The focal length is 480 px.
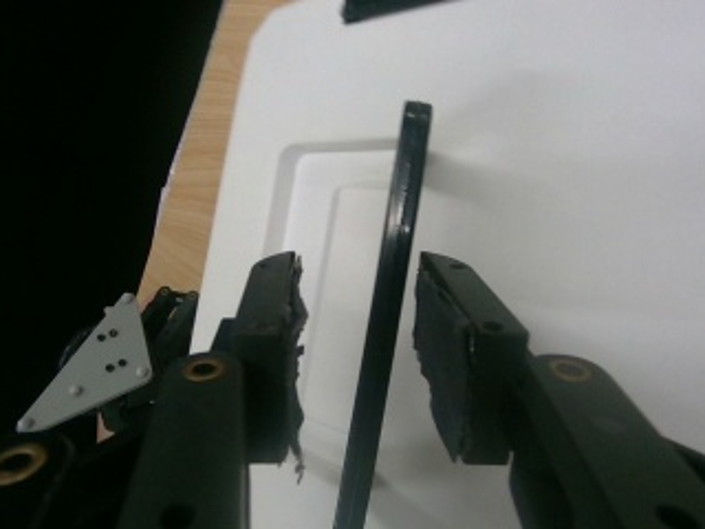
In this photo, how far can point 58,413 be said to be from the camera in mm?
242

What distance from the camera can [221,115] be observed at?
437 mm

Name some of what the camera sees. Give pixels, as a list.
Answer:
- white lid (620, 221)
- thin black handle (391, 298)

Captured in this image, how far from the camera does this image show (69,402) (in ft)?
0.81

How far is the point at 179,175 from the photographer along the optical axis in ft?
1.52

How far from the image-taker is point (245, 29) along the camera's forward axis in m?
0.43

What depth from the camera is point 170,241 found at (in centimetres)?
45.7

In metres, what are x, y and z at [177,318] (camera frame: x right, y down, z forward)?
(-0.127, 0.039, 0.337)

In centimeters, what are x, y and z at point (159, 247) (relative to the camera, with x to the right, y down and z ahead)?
(-19.4, -1.7, 46.7)

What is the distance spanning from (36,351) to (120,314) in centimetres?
78.2

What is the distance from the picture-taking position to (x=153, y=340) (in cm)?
32.5

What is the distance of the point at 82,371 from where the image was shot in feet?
0.84
